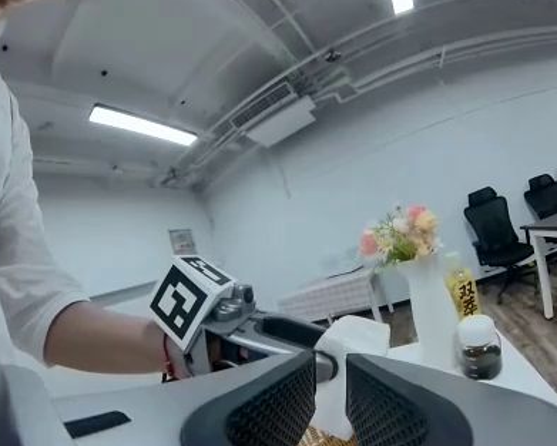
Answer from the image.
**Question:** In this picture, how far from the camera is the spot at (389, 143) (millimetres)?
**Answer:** It's 2421 millimetres away.

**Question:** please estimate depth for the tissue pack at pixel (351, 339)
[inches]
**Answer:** I'd say 6.2 inches.

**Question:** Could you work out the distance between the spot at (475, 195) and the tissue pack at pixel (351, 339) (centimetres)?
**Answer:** About 265.2 centimetres.

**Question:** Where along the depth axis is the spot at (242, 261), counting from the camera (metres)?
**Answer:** Roughly 3.685 metres from the viewpoint.

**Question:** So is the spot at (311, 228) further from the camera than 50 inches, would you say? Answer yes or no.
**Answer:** Yes.

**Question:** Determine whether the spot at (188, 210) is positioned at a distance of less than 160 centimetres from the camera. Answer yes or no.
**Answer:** No.

